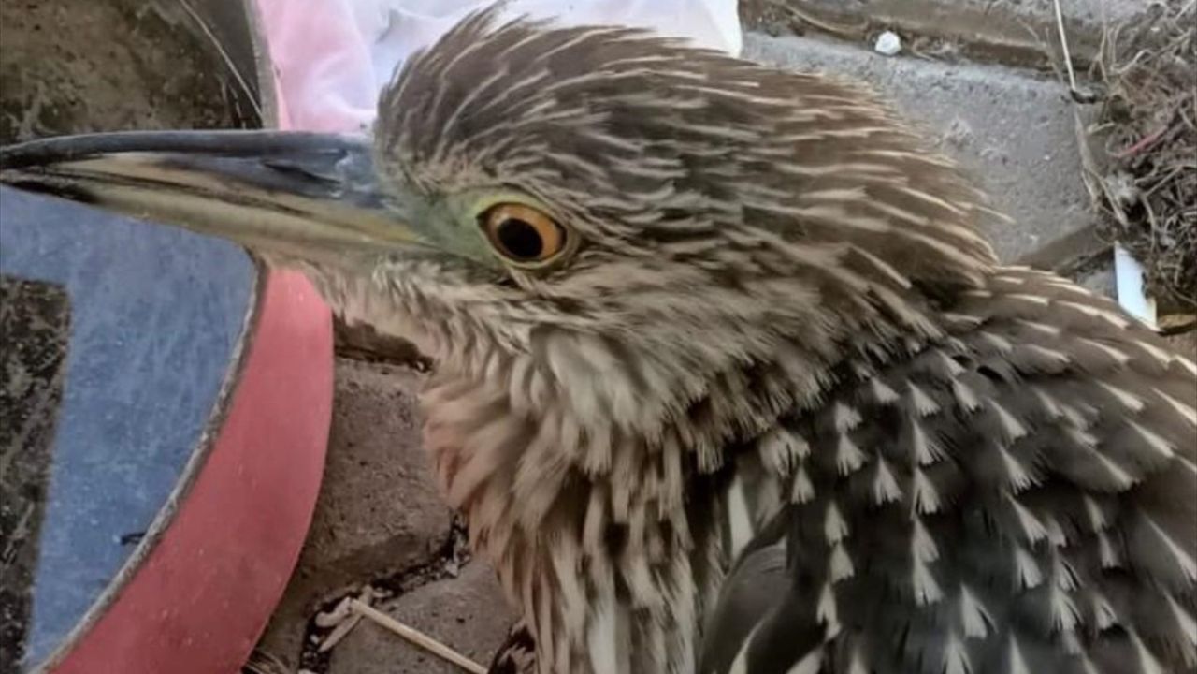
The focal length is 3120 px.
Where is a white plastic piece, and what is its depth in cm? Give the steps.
Location: (1132, 286)
Edge pixels: (1116, 243), (1149, 327)
Span in the image = sqrt((1149 - 1116)**2 + (327 - 243)**2) = 90 px
Physical span ~ 2.3 cm
Distance from the camera = focal length * physical span / span in the image = 3120 * 2.3 / 90 = 79.7 cm
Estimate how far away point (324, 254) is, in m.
0.594
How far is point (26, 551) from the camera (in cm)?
76.4
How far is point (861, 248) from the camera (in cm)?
57.7
